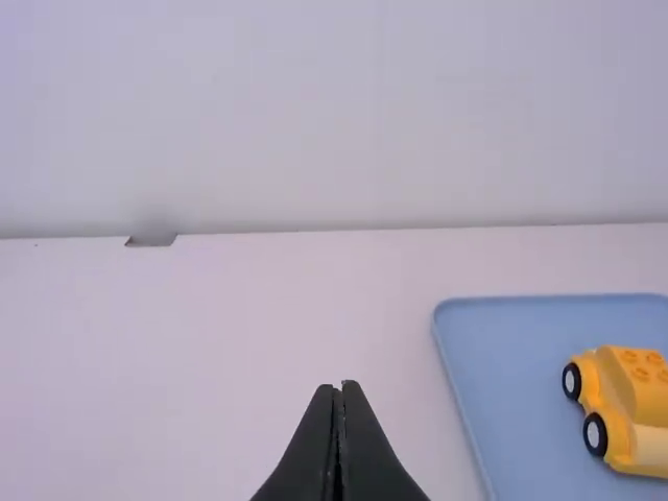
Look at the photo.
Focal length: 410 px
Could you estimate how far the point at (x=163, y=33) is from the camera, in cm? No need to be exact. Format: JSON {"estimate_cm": 47}
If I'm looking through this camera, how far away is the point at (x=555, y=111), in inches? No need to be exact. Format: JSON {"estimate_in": 21}
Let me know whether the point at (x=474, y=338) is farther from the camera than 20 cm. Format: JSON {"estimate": true}
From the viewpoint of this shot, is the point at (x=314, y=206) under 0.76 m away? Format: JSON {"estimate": true}
